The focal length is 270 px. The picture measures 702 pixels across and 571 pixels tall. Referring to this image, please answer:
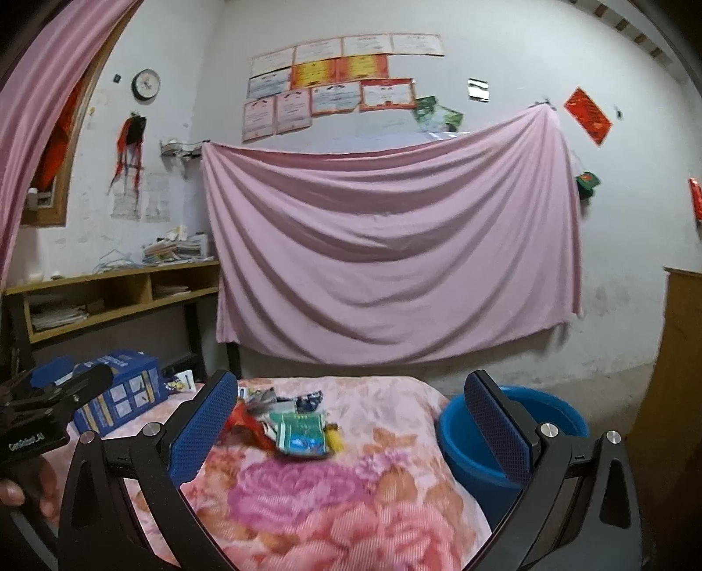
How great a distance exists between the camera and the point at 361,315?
1.16m

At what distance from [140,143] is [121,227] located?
0.45 metres

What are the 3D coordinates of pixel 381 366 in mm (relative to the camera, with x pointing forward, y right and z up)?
(1280, 161, -360)

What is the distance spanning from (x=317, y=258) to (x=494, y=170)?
3.014 feet

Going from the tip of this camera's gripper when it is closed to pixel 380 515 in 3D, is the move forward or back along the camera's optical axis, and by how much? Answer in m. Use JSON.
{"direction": "forward", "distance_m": 0.043}

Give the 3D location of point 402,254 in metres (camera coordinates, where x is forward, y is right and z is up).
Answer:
(1.139, 0.232, 0.162)

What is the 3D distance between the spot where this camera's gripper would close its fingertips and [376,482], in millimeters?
175

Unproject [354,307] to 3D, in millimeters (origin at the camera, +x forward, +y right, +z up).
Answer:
(1169, 27, -64)

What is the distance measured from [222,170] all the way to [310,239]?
2.018 feet

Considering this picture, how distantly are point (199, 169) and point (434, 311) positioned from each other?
59.05 inches

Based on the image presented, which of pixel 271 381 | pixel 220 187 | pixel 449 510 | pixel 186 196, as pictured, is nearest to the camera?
pixel 449 510

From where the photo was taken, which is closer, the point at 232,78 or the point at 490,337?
the point at 490,337

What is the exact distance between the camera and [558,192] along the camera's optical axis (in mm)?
926

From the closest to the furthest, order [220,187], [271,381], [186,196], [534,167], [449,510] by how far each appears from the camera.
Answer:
[449,510] < [271,381] < [534,167] < [220,187] < [186,196]

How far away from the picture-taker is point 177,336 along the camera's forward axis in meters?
1.33

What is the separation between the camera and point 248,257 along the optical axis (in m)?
1.20

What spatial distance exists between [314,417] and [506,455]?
27.7 centimetres

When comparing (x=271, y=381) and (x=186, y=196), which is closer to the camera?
(x=271, y=381)

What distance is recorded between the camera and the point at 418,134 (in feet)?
3.57

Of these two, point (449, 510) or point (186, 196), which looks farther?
point (186, 196)

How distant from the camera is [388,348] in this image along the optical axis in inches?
45.02

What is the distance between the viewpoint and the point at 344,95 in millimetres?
1115

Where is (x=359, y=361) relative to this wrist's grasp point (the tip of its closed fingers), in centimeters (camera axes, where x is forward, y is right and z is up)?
(103.5, 5.1, -26.5)

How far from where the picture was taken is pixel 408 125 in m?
1.09

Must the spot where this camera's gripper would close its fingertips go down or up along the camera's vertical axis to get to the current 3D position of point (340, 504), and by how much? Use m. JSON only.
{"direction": "down", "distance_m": 0.153}

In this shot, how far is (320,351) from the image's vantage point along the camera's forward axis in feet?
3.88

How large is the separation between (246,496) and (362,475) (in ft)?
0.39
